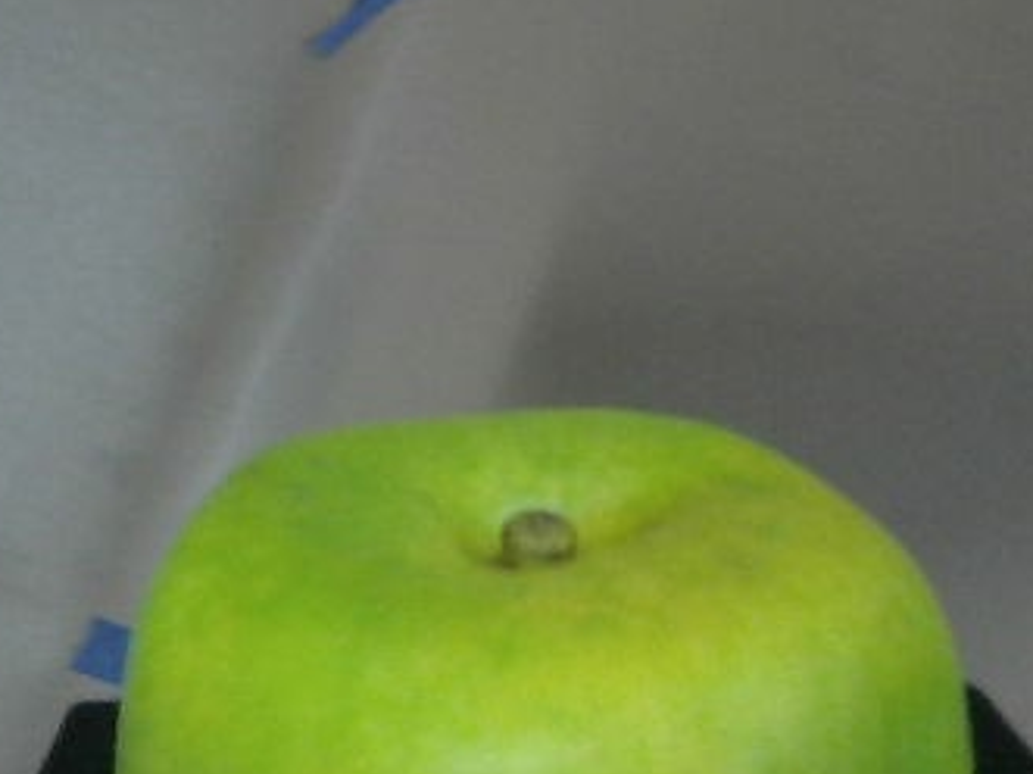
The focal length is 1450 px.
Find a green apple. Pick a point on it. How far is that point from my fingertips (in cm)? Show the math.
Where the fingertips would meet: pixel (515, 747), depth ~ 16.0 cm
Green apple: pixel (578, 691), depth ~ 12.6 cm
Forward = object depth - fingertip depth = 12.6 - 16.0 = -3.4 cm
Right of the fingertips ~ 0.3 cm
Down from the fingertips ~ -1.7 cm
Total distance = sqrt(forward**2 + right**2 + down**2) = sqrt((-3.4)**2 + 0.3**2 + (-1.7)**2) = 3.8 cm
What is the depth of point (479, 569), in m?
0.142
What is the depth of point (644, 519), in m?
0.151
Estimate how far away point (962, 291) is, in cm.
22.1
